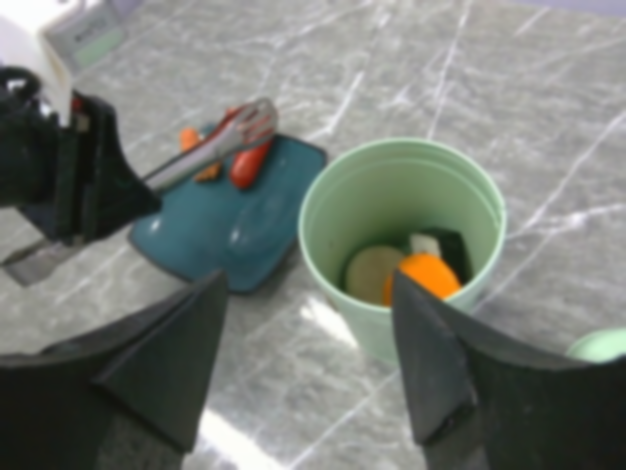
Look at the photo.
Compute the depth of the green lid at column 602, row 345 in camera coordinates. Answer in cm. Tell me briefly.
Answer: Depth: 27.1 cm.
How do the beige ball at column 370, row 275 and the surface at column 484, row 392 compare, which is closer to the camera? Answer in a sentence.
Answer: Pretty sure it's the surface at column 484, row 392.
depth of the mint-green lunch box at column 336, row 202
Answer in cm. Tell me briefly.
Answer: Approximately 25.1 cm.
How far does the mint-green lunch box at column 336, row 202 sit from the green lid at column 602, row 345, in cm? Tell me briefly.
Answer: Around 21.5 cm.
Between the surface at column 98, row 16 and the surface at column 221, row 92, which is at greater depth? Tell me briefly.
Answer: Farther: the surface at column 221, row 92
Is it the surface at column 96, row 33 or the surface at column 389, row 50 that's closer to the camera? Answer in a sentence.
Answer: That's the surface at column 96, row 33.
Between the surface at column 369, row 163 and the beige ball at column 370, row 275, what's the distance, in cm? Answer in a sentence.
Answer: It's about 10.1 cm.
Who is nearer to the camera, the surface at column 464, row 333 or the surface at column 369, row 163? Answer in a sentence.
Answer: The surface at column 464, row 333 sits closer.
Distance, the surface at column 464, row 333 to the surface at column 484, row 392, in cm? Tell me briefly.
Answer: Roughly 2.4 cm in a straight line.
